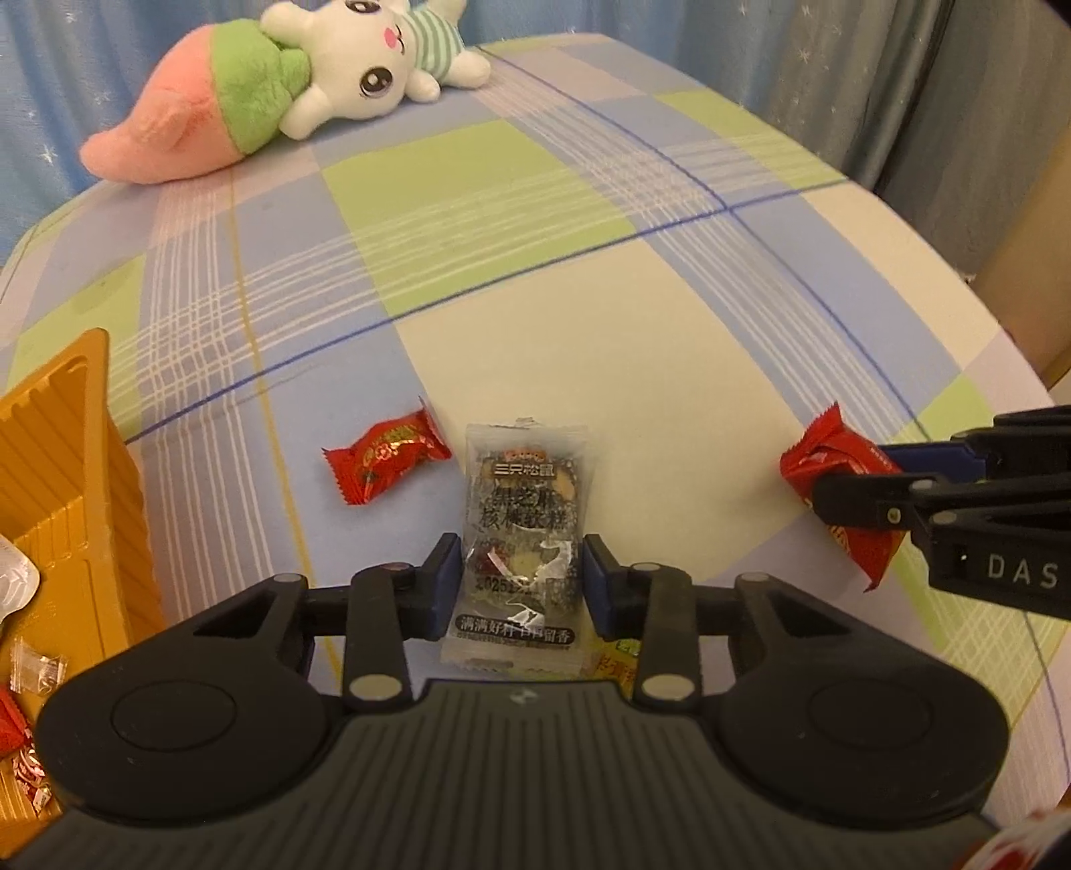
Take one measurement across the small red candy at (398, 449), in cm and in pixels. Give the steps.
True size ≈ 4.5 cm
Edges: (336, 481), (437, 430)
Apparent size = √((437 − 336)² + (481 − 430)²) = 113 px
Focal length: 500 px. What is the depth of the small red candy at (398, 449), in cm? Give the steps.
Distance = focal length × true size ÷ apparent size = 500 × 4.5 ÷ 113 = 19.9 cm
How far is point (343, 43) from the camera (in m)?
0.29
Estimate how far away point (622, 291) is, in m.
0.25
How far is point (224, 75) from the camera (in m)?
0.25
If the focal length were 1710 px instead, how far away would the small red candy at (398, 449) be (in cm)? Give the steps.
Distance = focal length × true size ÷ apparent size = 1710 × 4.5 ÷ 113 = 68.1 cm
